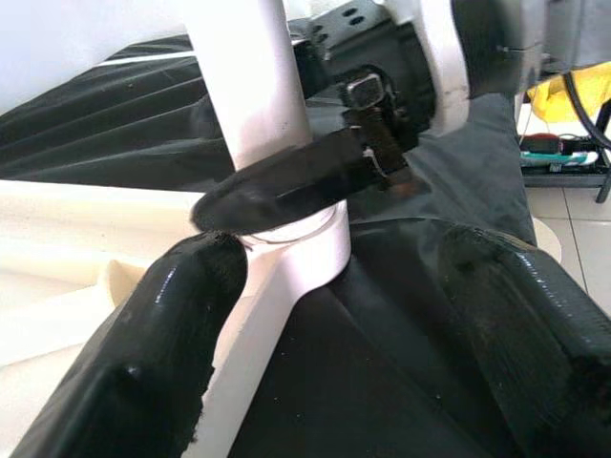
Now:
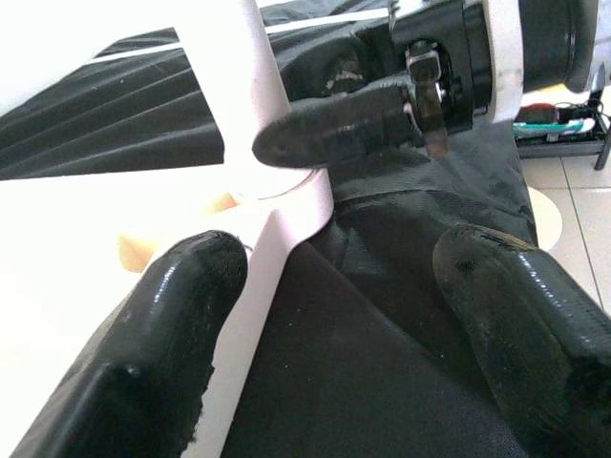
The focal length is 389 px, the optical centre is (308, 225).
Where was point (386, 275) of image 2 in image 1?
[387, 305]
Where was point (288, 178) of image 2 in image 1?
moved
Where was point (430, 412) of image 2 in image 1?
out of view
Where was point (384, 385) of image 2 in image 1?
[380, 425]
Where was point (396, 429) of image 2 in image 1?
out of view
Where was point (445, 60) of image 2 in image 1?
moved
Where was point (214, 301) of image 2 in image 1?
on the gripper
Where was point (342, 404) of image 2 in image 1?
[334, 443]
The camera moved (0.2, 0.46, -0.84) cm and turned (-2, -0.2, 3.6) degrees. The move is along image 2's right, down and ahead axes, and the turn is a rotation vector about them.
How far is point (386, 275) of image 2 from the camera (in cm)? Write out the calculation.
Same point in image 1: (387, 305)
Lens distortion: small
Corrected for the turn = (387, 305) rotated by (2, 0.2, -3.6) degrees = (392, 286)
Disparity in y = 286 - 275 = 11 px
Pixels from centre = 286 - 225 = 61 px
Depth = (focal length · move down - pixels from centre · move ahead) / disparity = (389 · 0.46 - 61 · (-0.84)) / 11 = (178.94 - (-51.24)) / 11 = 230.18 / 11 = 20.9 cm
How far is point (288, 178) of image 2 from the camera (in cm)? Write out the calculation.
Same point in image 1: it moved, so can't triangulate
Depth ≈ 21.2 cm
